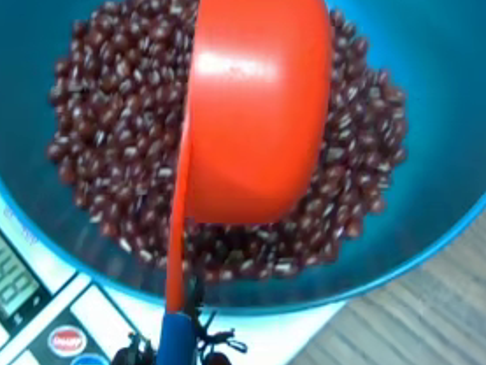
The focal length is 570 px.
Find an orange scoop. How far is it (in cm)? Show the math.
Pixel: (258, 83)
Opposite edges: (183, 132), (319, 150)
Apparent size = √((319 - 183)² + (150 - 132)²) = 137 px
True size ≈ 3.3 cm
Distance from the camera = focal length · true size / apparent size = 570 · 3.3 / 137 = 13.7 cm
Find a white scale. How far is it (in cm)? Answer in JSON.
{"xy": [37, 325], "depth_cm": 22.9}
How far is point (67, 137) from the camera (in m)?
0.202
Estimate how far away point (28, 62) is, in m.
0.201
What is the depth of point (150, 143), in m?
0.205
